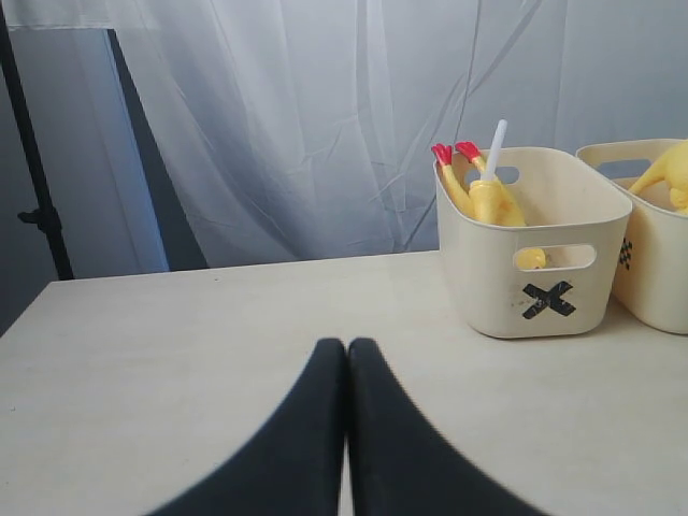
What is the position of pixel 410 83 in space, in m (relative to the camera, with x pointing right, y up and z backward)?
(0.103, 0.230, -0.812)

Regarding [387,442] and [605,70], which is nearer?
[387,442]

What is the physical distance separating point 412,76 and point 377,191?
20.1 centimetres

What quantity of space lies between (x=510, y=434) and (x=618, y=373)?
0.472 ft

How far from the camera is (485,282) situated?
55.5cm

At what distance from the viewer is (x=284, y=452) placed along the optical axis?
0.239ft

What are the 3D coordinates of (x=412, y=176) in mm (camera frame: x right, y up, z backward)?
(117, 96, -894)

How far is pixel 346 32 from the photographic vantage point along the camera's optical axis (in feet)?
2.548

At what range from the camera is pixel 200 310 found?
684mm

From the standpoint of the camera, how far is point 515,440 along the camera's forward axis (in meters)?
0.466

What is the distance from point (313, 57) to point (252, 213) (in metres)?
0.340

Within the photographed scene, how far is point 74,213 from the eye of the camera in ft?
3.621

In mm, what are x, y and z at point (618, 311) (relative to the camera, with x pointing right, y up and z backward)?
(321, -90, -621)

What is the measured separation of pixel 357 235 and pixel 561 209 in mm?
370

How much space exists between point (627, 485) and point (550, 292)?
0.188 m

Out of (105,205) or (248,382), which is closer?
(248,382)

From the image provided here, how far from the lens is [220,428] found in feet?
1.646

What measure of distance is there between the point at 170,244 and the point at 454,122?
643 mm

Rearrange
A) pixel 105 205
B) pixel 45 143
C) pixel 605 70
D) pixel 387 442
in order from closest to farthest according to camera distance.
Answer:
pixel 387 442
pixel 605 70
pixel 45 143
pixel 105 205

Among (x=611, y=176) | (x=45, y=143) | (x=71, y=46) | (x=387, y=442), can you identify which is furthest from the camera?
(x=45, y=143)

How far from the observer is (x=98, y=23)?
81.9 cm

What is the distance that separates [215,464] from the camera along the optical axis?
466 mm

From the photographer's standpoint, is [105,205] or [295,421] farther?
[105,205]
